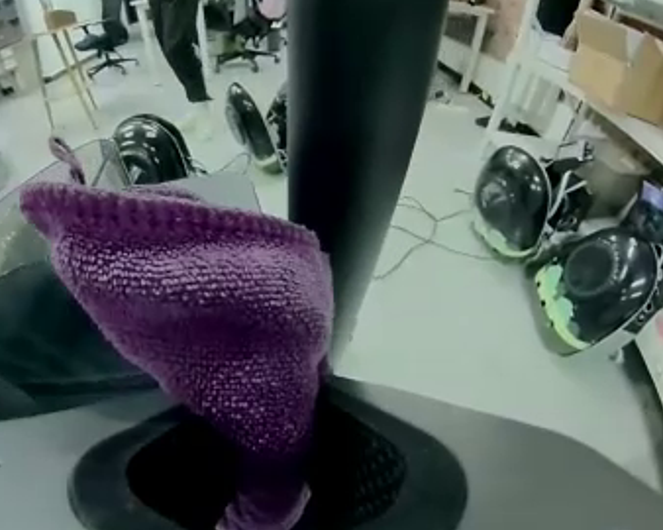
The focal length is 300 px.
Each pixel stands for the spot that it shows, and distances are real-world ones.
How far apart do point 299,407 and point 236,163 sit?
4.680 feet

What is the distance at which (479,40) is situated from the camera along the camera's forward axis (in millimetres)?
2070

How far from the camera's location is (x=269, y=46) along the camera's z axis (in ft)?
8.731

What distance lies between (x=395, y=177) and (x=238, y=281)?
73 mm

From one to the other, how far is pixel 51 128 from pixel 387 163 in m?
2.827

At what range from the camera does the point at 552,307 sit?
84.6cm

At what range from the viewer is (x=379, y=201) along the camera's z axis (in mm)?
119

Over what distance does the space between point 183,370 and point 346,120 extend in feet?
0.296

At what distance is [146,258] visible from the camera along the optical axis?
0.064 meters

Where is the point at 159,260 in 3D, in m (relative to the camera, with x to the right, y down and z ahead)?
(-0.042, 0.000, 0.065)

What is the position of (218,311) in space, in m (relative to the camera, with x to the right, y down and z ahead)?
(-0.028, 0.012, 0.071)

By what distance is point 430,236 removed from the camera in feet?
3.777

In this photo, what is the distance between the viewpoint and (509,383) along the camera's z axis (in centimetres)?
80.8

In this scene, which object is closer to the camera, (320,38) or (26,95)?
(320,38)

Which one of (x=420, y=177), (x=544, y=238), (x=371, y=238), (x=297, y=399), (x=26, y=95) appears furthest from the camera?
(x=26, y=95)

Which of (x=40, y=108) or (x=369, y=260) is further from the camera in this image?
(x=40, y=108)

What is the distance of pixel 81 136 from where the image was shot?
4.947 ft

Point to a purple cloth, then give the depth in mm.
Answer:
(199,309), 69 mm
